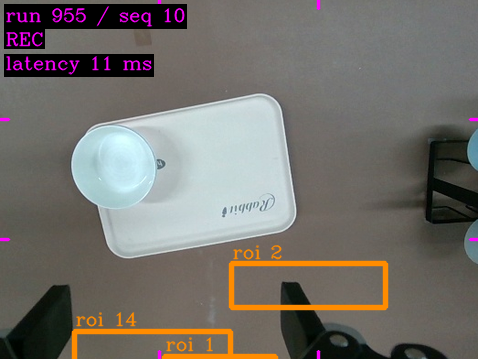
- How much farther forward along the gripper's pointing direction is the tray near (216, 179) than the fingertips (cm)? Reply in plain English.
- Measured along the approach axis, the fingertips are short of the tray near (216, 179) by 39.0 cm.
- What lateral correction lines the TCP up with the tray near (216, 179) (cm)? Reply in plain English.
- The left-right offset of the tray near (216, 179) with respect to the end effector is 3.4 cm to the right.
